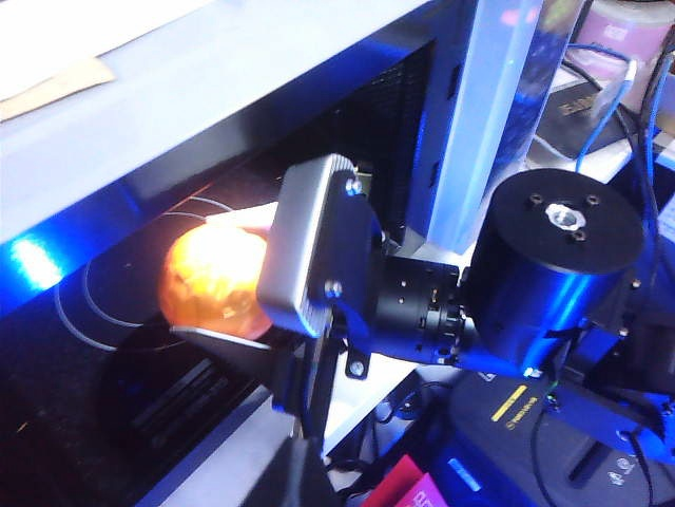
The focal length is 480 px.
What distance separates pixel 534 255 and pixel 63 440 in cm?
29.9

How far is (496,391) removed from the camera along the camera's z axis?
56.9 cm

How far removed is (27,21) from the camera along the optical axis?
177 millimetres

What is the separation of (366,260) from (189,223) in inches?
10.25

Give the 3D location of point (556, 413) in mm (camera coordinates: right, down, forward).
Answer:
(105, 80, 242)

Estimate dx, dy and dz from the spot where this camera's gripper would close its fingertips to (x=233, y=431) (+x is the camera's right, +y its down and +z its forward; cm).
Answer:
(-6.7, 8.2, 23.1)

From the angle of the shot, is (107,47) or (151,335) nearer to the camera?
(107,47)

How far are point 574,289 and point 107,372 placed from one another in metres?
0.298

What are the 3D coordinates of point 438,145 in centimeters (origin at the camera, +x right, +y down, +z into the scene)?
(6.4, -7.6, 33.2)

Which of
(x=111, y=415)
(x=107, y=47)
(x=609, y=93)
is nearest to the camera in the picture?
(x=107, y=47)

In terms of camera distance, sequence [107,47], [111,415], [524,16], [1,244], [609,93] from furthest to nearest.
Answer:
[609,93], [111,415], [524,16], [107,47], [1,244]

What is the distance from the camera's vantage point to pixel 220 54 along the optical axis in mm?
173

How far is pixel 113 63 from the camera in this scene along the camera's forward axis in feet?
0.542

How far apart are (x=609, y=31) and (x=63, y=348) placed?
28.32 inches

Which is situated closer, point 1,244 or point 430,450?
point 1,244

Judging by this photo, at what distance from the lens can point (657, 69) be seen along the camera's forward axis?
1.813 feet

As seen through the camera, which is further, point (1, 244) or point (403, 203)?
point (403, 203)

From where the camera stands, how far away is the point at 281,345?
0.255 meters

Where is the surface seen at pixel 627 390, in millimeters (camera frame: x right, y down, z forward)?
(129, 63, 222)

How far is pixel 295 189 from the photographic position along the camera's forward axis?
0.600ft

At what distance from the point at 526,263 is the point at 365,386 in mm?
234

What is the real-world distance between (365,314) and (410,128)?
15.1cm

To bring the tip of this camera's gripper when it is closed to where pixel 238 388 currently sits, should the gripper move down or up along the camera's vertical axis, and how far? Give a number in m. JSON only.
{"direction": "down", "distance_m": 0.054}

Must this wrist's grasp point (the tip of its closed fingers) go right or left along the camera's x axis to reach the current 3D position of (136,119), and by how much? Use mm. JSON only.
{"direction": "left", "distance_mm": 56}

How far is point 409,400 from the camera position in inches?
24.61

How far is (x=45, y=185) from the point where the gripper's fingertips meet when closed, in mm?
99

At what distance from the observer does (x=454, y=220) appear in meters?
0.379
